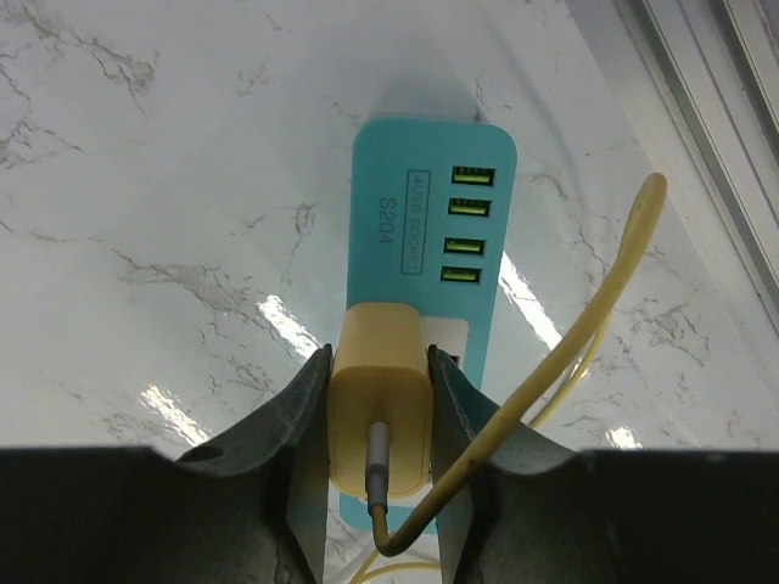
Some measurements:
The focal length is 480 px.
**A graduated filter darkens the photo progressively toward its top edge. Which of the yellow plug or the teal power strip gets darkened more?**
The teal power strip.

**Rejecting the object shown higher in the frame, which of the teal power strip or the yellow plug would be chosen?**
The yellow plug.

